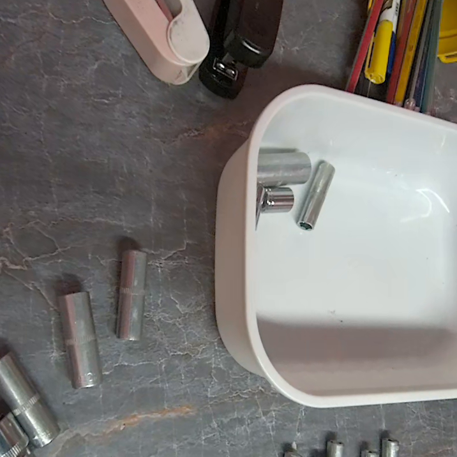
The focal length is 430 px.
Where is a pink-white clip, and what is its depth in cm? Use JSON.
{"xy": [150, 5], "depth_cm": 24.5}
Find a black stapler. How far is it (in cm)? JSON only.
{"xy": [244, 8], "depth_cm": 24.7}
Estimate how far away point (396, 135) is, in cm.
28.6
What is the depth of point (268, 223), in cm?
29.4
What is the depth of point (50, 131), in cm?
24.3
